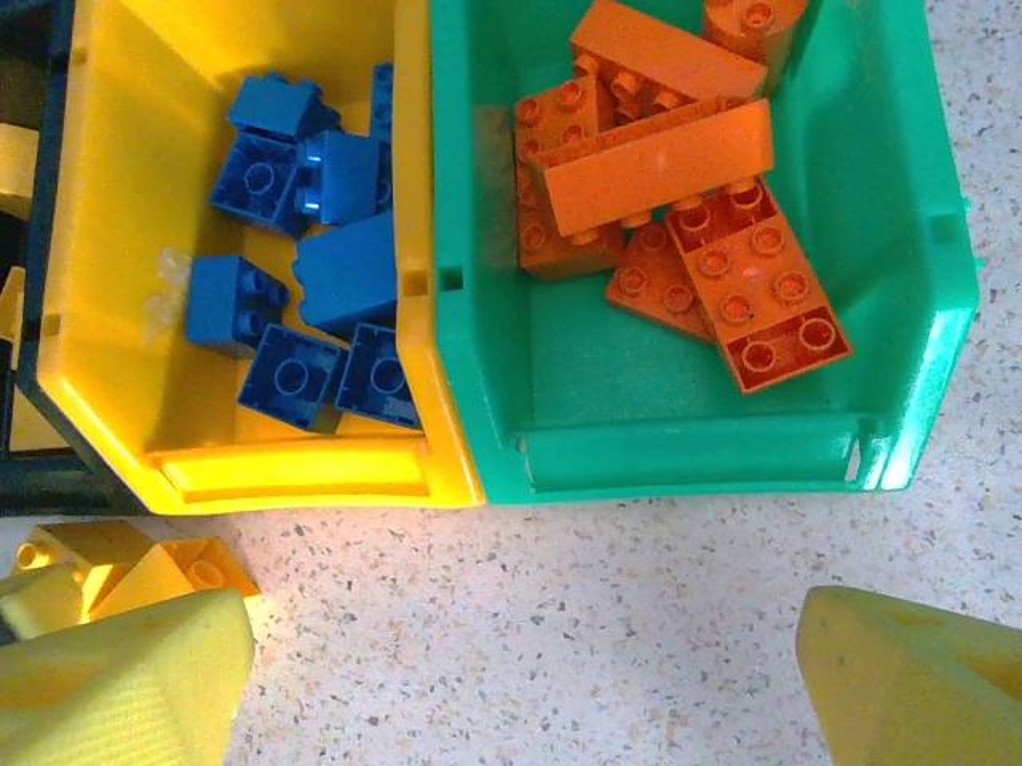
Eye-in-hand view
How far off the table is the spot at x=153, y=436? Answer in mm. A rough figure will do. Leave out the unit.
46
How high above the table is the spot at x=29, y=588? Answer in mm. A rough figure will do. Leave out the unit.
49
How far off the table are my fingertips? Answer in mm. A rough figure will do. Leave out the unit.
127
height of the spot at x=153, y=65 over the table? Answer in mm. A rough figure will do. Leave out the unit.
61
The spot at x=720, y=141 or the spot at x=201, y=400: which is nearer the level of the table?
spot at x=201, y=400
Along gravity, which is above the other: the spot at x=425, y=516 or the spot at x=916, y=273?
spot at x=916, y=273
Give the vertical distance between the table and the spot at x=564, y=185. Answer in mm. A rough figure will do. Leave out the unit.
67
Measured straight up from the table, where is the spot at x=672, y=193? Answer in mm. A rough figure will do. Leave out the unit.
57
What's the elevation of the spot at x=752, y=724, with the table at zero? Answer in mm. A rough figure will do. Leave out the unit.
0
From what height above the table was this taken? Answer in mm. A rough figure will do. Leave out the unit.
222
